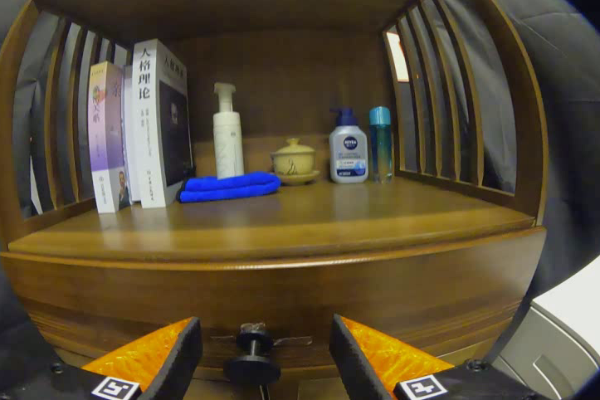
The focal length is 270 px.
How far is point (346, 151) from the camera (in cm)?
40.2
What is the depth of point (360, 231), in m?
0.20
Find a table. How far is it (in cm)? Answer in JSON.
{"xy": [313, 225], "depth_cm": 22.0}
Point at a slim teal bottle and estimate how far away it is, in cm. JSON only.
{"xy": [381, 143], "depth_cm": 40.2}
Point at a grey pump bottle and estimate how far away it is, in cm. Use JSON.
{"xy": [348, 148], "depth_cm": 40.0}
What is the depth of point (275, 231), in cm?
20.8
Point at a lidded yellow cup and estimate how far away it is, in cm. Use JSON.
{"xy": [294, 158], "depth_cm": 40.5}
